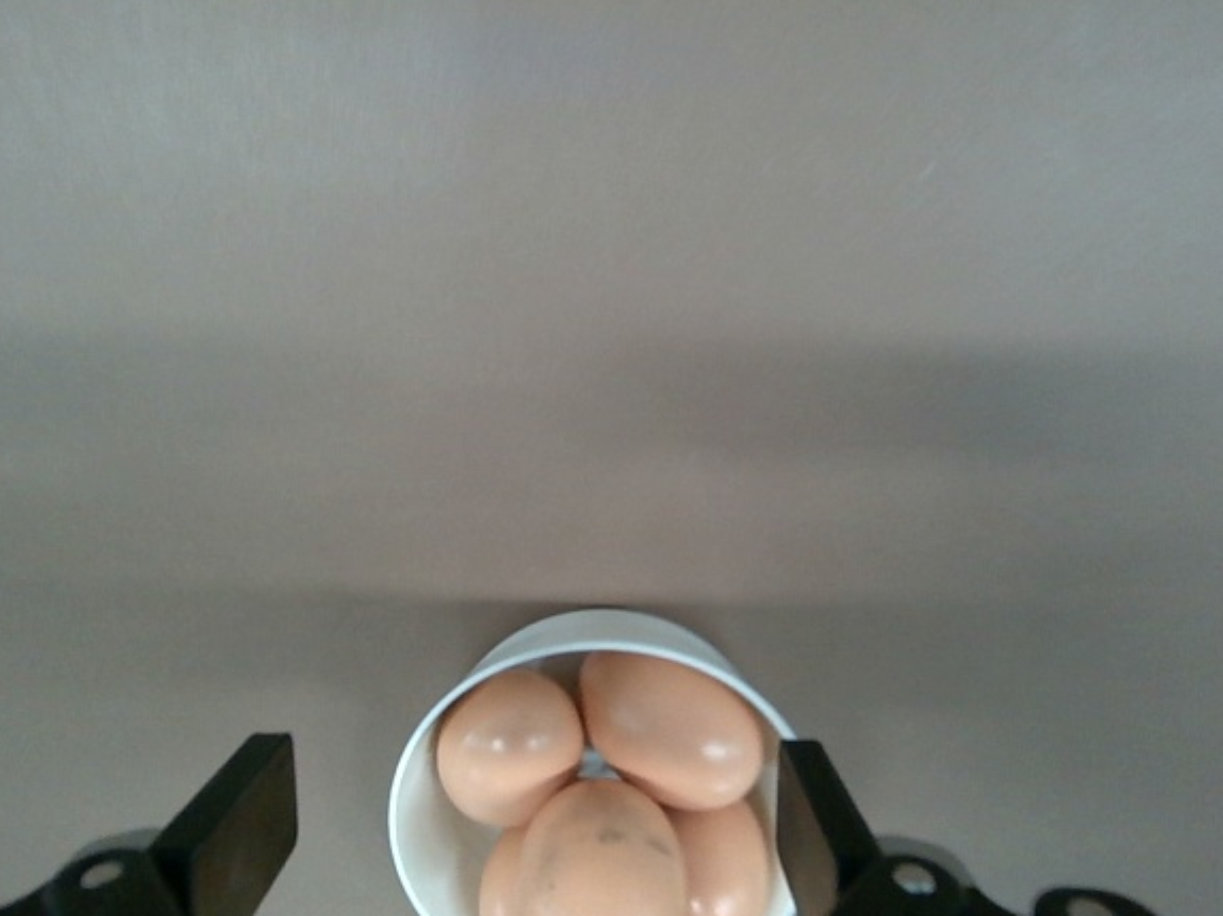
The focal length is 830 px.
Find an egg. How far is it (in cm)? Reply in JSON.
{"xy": [670, 729], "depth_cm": 20.8}
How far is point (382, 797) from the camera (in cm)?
27.5
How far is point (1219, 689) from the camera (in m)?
0.26
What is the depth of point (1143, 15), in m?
0.21
